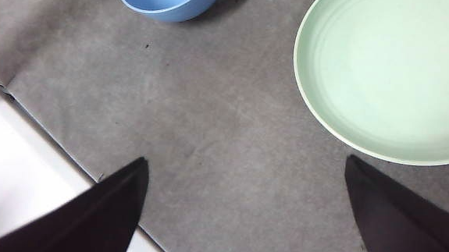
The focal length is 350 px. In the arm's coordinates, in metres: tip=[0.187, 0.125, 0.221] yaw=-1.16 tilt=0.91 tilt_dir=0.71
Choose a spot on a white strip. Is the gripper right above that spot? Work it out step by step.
White strip: at (30, 170)
Spot straight below the gripper: (330, 227)
Offset right in the picture ≈ -0.338 m
Offset up in the picture ≈ 0.068 m
Picture right, in the arm's axes = (cos(yaw), sin(yaw)) = (cos(-1.16), sin(-1.16)) = (0.399, -0.917)
Picture up, in the arm's axes = (-sin(yaw), cos(yaw)) = (0.917, 0.399)
Move = offset right × picture right + offset up × picture up = -0.338 × (0.399, -0.917) + 0.068 × (0.917, 0.399) = (-0.073, 0.337) m
New position = tip + move = (0.187, 0.125) + (-0.073, 0.337) = (0.114, 0.462) m
Length of the move = √((-0.073)² + 0.337²) = 0.345 m
Lined up (within 0.02 m)? 0.345 ≥ 0.02, so no
